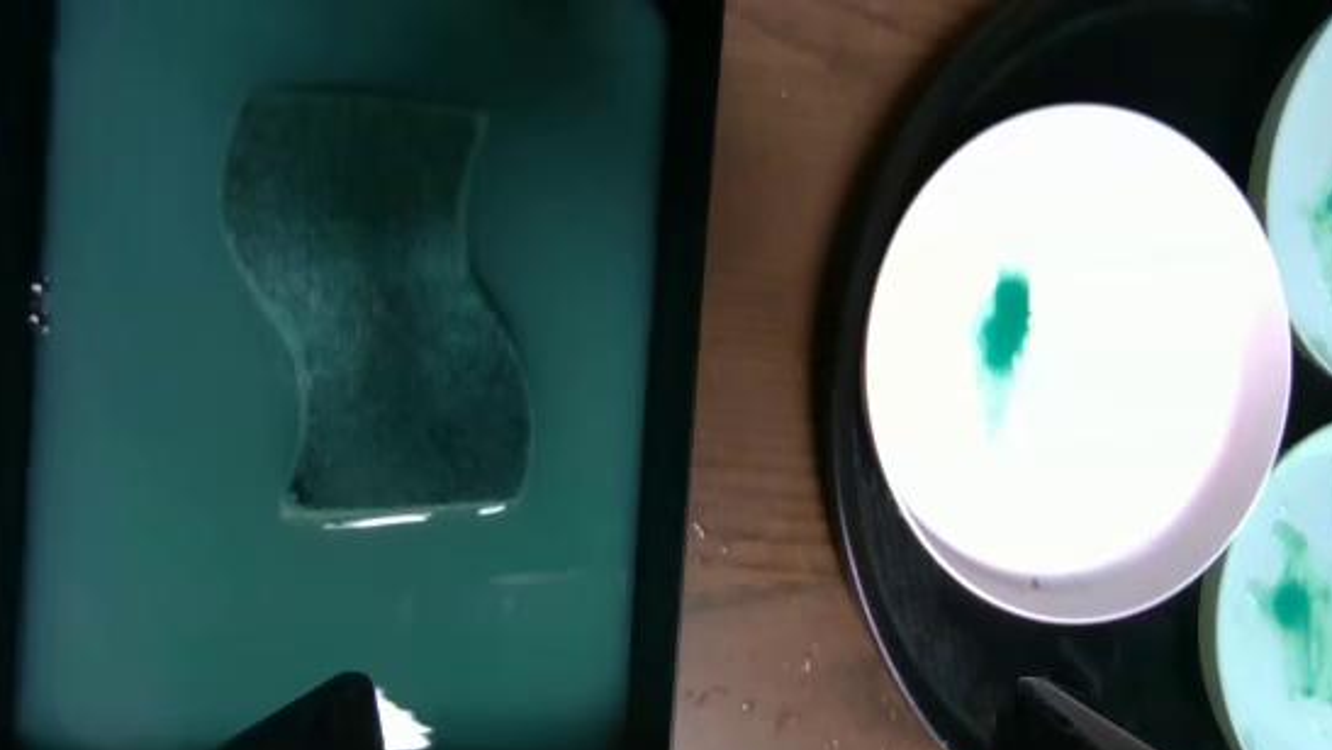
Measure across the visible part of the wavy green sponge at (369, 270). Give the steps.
Real size ≈ 12.8 cm
Edge pixels: (339, 89), (411, 518)
Size in the image = √((411 - 339)² + (518 - 89)²) = 435 px
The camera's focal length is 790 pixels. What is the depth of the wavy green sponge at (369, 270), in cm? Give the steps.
Distance = focal length · real size / size in the image = 790 · 12.8 / 435 = 23.2 cm
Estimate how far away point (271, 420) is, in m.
0.23
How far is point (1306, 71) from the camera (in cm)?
29.5
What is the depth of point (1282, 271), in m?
0.31
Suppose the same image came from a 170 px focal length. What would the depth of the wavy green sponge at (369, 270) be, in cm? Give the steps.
Distance = focal length · real size / size in the image = 170 · 12.8 / 435 = 5.0 cm
